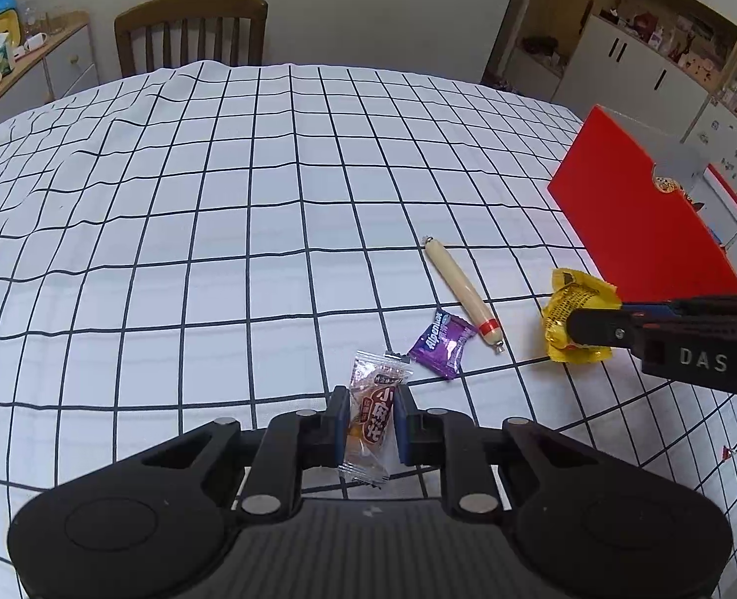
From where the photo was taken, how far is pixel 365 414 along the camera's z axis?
5.85 inches

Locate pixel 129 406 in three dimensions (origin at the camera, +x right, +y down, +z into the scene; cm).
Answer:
(-12.4, 5.4, 15.6)

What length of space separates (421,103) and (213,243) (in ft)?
0.994

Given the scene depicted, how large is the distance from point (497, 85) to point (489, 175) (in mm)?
2676

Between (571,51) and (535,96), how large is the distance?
0.497 meters

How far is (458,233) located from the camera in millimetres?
268

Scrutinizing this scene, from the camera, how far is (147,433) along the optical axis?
0.151 m

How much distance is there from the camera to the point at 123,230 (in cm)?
21.7

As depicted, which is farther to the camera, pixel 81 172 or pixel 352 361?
pixel 81 172

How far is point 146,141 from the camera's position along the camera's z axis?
0.278 meters

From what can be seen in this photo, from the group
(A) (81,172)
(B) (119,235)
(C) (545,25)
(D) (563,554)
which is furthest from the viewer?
(C) (545,25)

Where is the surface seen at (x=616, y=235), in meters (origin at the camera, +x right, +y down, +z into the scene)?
(0.207, -0.055, 0.257)

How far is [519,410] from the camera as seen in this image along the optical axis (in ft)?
0.638

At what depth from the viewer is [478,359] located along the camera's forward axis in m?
0.209

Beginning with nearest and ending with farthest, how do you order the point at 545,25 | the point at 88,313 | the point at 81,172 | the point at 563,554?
the point at 563,554 < the point at 88,313 < the point at 81,172 < the point at 545,25

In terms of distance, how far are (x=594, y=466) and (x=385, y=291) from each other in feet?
0.567

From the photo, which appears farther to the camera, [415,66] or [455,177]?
[415,66]

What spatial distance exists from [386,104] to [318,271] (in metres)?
0.253

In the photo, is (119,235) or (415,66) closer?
(119,235)

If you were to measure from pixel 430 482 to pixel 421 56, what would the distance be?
4.082ft

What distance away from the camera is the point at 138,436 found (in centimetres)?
14.9

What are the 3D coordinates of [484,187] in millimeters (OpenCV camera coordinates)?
(104, -101, 312)

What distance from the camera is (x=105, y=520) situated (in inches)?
1.74
